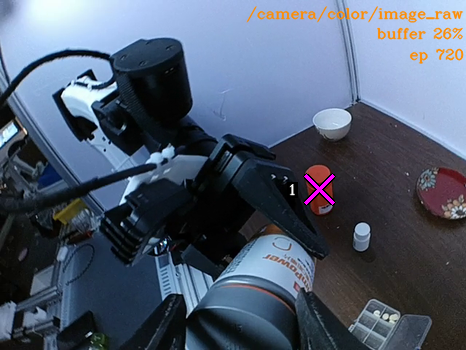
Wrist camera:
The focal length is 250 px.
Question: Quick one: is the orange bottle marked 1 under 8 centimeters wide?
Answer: yes

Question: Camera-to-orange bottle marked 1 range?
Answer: Close to 47.6 centimeters.

